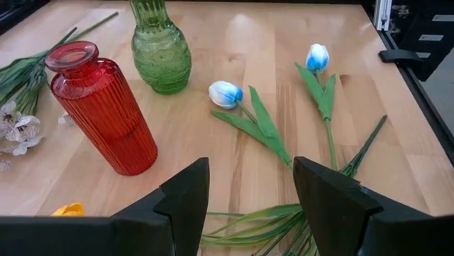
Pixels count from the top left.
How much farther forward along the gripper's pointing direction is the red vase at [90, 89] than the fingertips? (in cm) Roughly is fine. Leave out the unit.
7
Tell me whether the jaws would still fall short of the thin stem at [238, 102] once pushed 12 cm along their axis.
yes
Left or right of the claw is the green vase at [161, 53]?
left
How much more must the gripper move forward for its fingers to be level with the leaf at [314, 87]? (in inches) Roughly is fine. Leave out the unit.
8
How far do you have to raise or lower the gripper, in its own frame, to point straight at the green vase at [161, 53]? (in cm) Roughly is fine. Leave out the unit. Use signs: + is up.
5
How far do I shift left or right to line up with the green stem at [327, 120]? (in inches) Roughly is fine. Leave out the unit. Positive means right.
4
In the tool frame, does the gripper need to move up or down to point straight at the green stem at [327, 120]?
down
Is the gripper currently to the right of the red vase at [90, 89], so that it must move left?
yes
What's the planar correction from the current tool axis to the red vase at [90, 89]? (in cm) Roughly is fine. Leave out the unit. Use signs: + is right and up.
(-11, 3)
